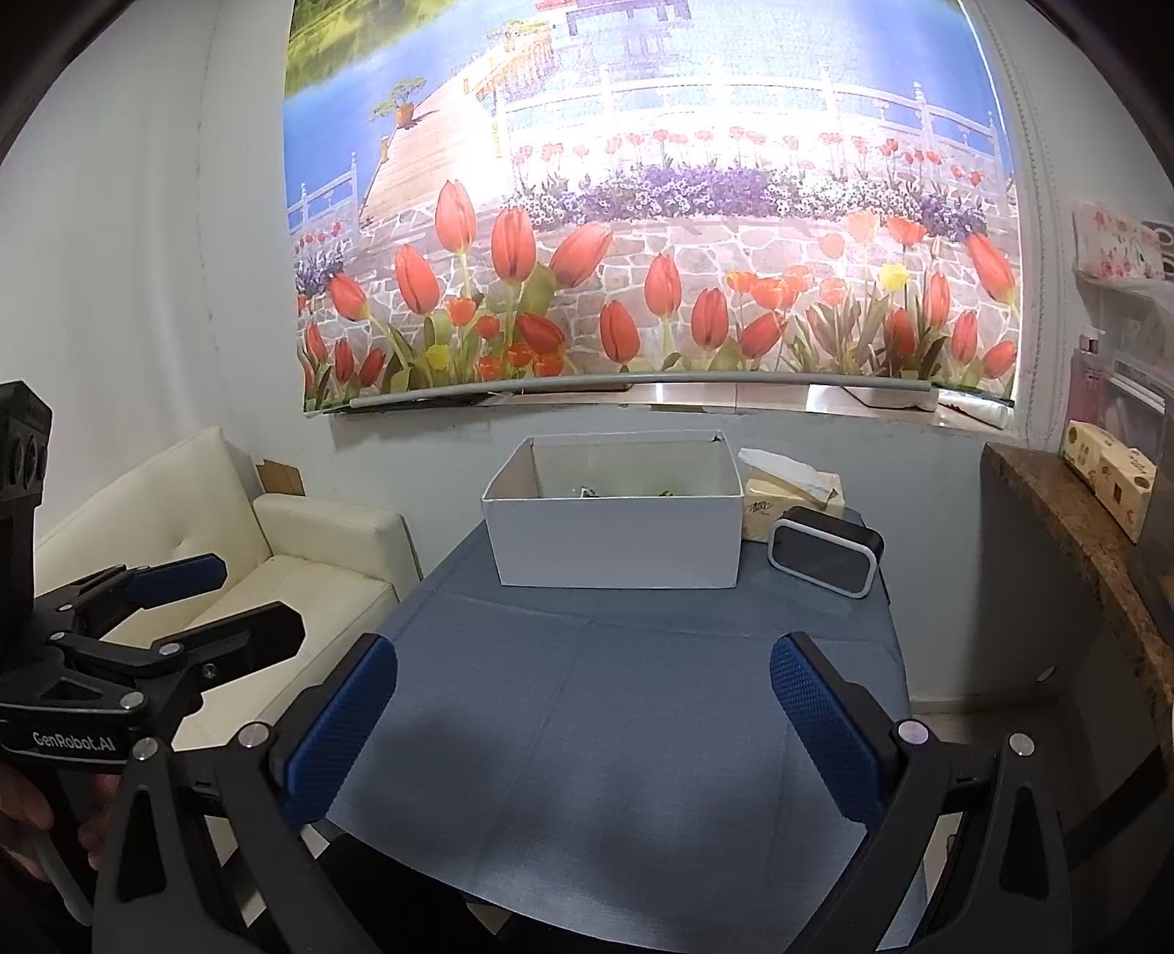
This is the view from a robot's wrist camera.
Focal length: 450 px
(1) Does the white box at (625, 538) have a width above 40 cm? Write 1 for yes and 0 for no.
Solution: 0
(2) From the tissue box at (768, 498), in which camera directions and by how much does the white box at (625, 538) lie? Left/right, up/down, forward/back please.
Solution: Left by 18.8 cm; down by 4.4 cm; back by 4.6 cm
